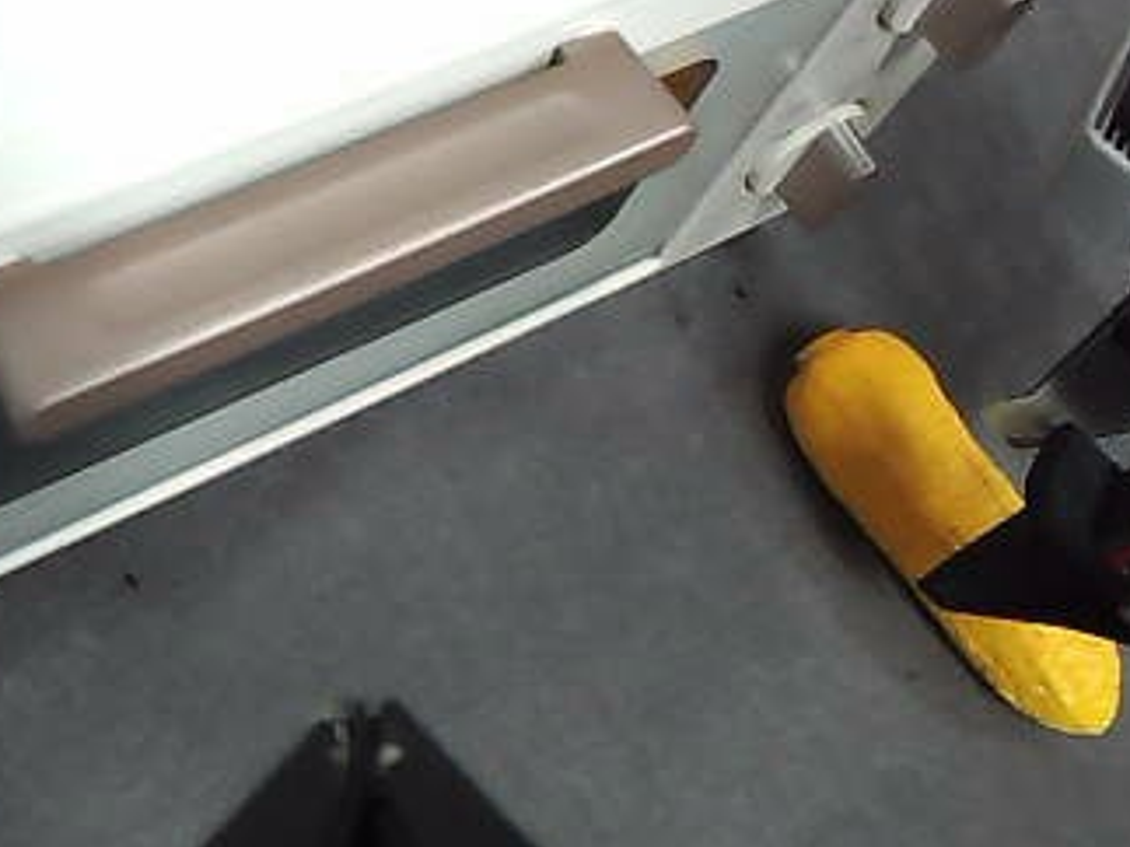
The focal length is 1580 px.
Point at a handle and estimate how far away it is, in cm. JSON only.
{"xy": [78, 337], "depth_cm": 25.2}
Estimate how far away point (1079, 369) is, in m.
0.41
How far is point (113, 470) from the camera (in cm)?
38.4
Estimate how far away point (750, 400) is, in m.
0.50
